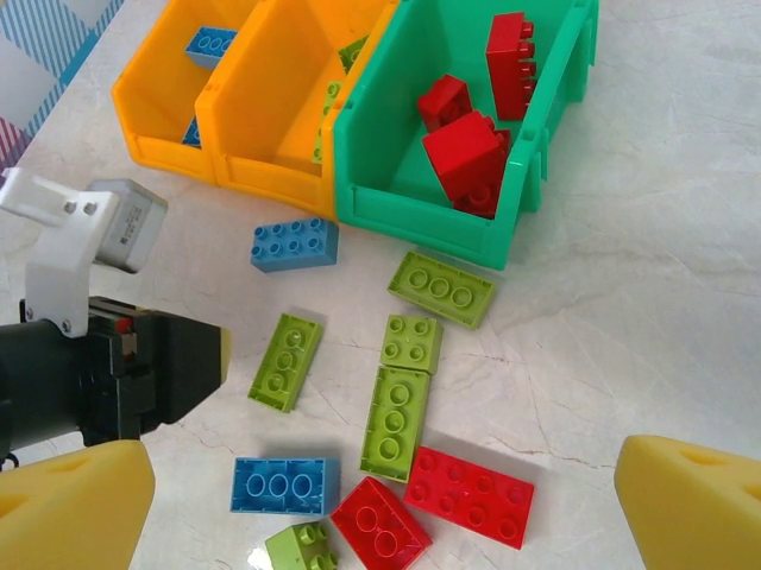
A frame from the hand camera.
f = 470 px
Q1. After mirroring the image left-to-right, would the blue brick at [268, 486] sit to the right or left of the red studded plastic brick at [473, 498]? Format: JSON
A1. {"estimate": "right"}

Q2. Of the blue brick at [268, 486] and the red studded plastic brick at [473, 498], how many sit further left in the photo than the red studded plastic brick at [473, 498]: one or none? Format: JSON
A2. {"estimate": "one"}

